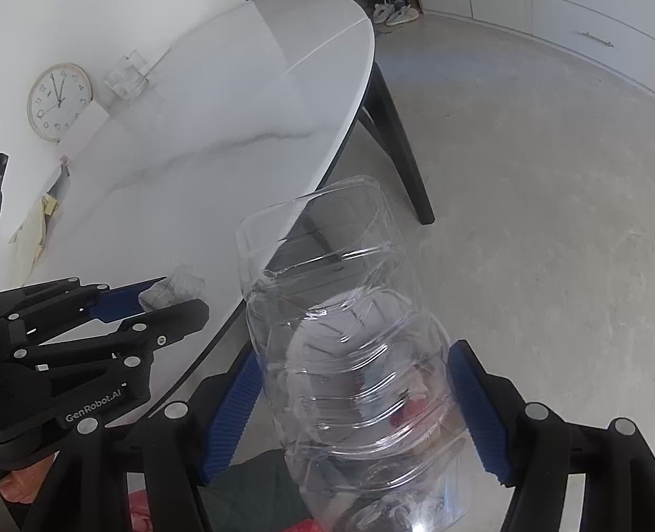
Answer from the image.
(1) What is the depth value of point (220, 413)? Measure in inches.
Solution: 3.1 inches.
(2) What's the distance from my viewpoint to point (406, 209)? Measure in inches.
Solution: 43.5 inches.
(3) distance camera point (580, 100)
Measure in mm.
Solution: 996 millimetres.
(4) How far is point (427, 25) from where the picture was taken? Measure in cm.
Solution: 155.1 centimetres.
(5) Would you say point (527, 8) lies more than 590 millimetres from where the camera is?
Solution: Yes.
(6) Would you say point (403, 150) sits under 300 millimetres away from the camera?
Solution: No.
